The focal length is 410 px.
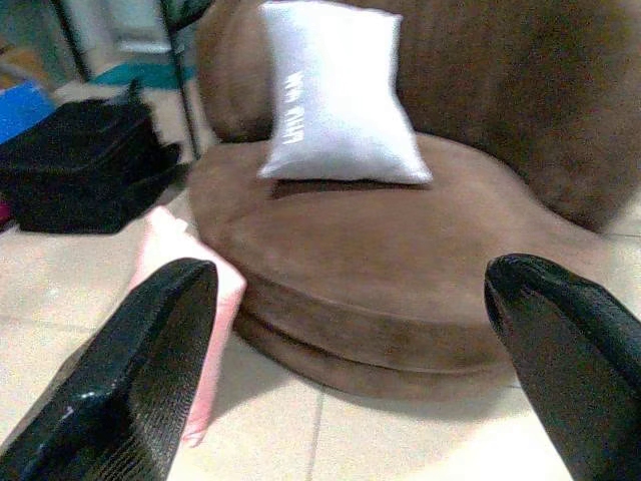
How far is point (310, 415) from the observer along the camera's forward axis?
0.82 meters

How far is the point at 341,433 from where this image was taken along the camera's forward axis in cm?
79.0

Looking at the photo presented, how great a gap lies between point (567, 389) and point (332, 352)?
0.63m

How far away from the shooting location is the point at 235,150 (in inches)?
33.97

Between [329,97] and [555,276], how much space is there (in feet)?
2.07

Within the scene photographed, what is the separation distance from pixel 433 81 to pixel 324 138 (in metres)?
0.37

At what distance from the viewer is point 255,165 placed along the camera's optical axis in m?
0.80

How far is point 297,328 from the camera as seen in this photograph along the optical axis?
2.196 ft

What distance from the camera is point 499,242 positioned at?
2.081 ft

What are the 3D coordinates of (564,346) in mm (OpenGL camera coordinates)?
(44, -20, -73)

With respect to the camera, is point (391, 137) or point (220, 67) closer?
point (391, 137)

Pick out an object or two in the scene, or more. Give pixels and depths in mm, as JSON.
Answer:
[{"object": "pink pillow", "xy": [226, 293], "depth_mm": 639}]

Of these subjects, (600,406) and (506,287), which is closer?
(600,406)

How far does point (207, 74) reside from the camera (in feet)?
2.74

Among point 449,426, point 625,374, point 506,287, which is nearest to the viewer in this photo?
point 625,374

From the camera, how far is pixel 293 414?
0.82 m

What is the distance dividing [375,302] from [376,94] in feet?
1.17

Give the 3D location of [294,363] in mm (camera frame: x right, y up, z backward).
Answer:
(-51, -254, -814)
